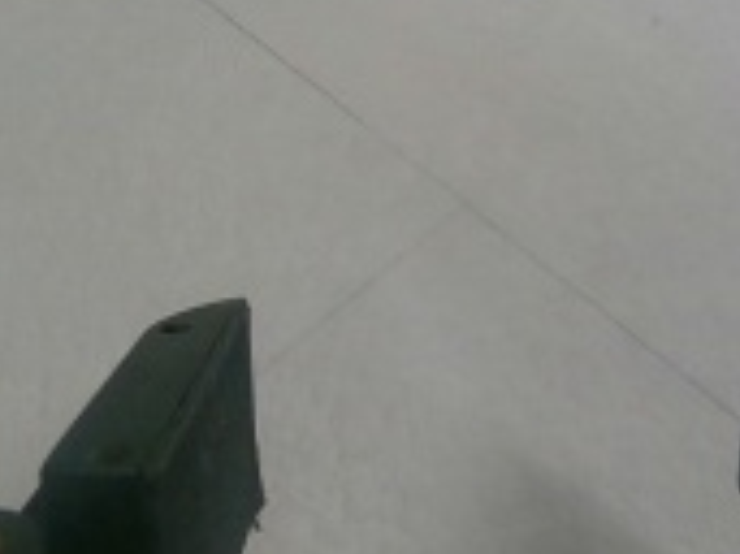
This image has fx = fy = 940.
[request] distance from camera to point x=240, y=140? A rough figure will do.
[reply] 0.18 m
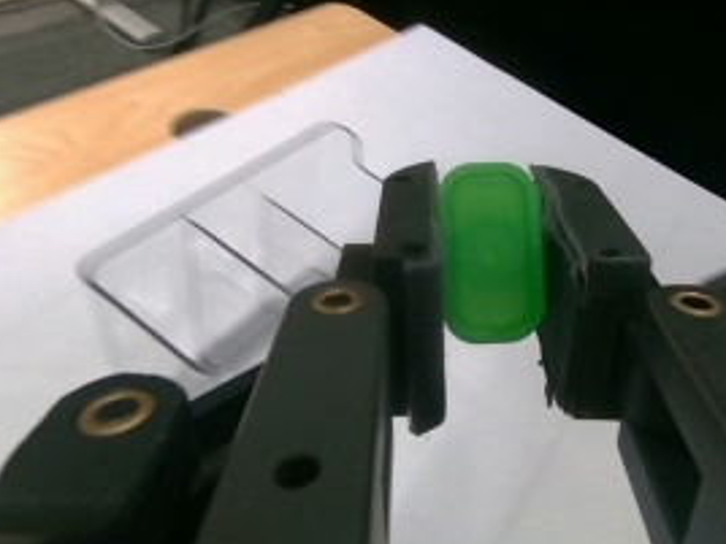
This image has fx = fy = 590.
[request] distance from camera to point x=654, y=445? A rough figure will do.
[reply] 0.08 m
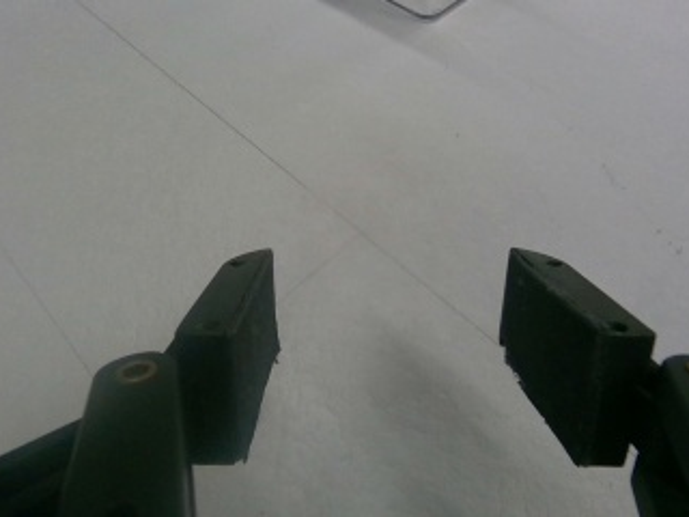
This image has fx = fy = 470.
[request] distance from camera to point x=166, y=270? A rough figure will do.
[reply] 0.16 m
